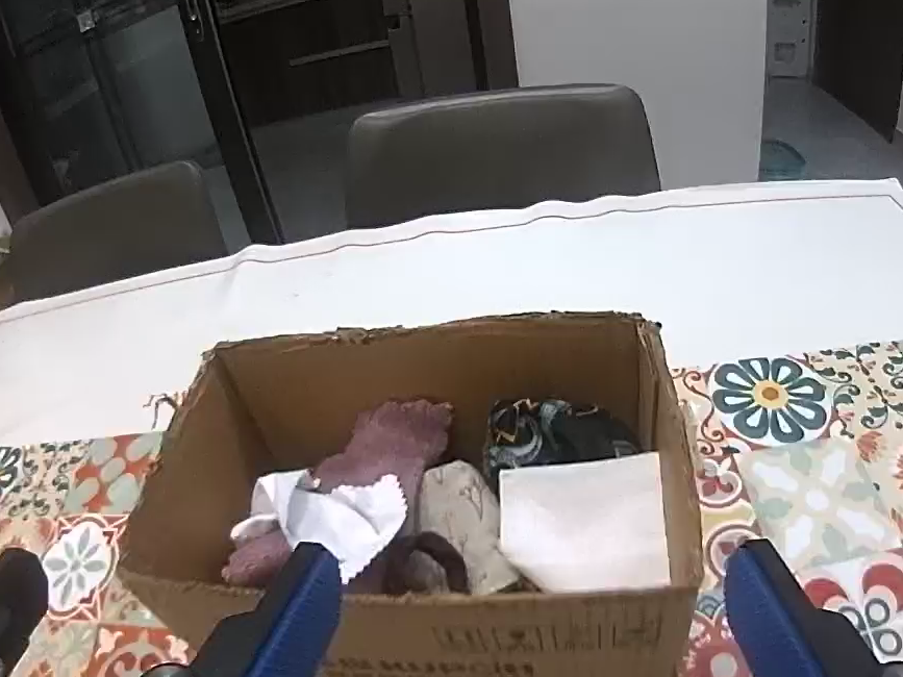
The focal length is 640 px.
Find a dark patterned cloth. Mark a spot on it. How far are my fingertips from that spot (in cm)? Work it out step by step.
Where the fingertips would meet: at (536, 555), depth ≈ 12.9 cm
Dark patterned cloth: at (554, 437), depth ≈ 31.6 cm
Ahead = object depth − fingertip depth = 31.6 − 12.9 = 18.7 cm
Right of the fingertips ≈ 1.0 cm
Down from the fingertips ≈ -0.7 cm
Straight-line distance = √(ahead² + right² + down²) = √(18.7² + 1.0² + (-0.7)²) = 18.7 cm
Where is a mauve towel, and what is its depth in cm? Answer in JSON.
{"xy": [397, 437], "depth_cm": 34.2}
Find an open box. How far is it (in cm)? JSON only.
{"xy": [417, 629], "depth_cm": 21.7}
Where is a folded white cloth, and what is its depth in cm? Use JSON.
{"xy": [588, 520], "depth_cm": 28.6}
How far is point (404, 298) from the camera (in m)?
0.606
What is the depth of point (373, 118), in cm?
71.8
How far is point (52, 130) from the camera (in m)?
1.407
